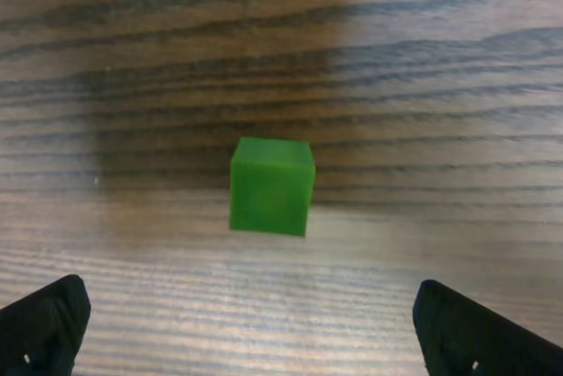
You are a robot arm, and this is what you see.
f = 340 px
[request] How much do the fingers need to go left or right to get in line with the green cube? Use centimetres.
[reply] Right by 0.7 cm.
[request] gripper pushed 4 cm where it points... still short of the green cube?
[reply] No.
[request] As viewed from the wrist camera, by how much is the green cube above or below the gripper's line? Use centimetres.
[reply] Up by 2.6 cm.
